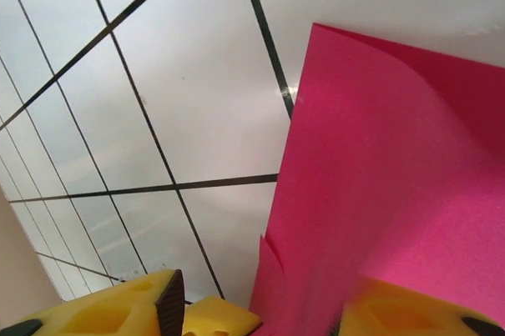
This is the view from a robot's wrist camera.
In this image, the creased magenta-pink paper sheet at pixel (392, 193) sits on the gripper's right.
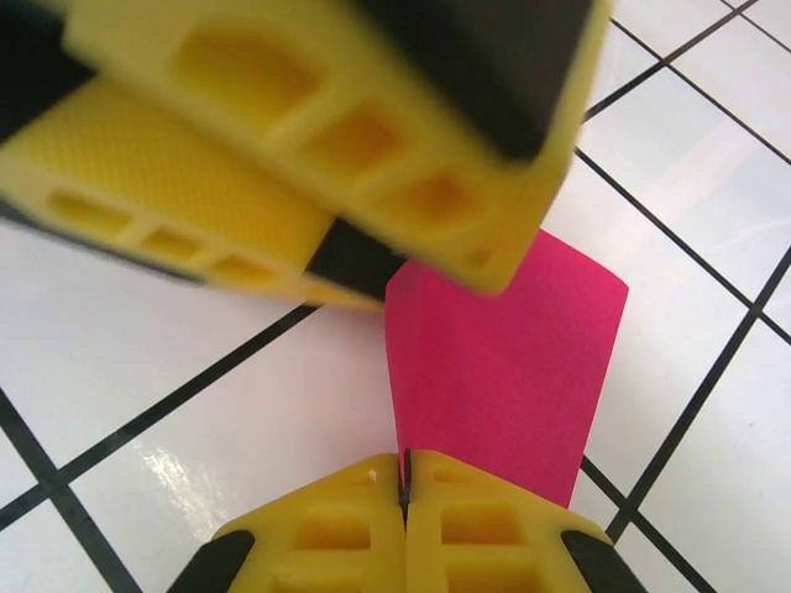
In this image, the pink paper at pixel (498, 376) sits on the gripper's right.
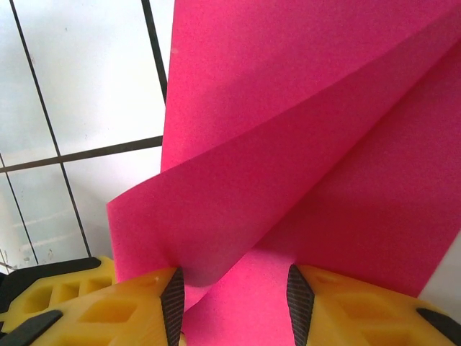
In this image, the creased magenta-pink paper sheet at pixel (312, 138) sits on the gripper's right.
